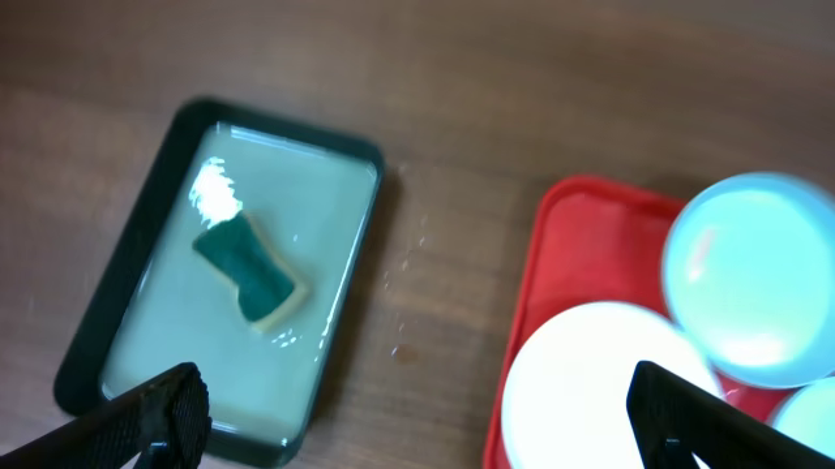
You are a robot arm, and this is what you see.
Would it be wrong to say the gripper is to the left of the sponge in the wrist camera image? Yes
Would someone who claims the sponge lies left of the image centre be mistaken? No
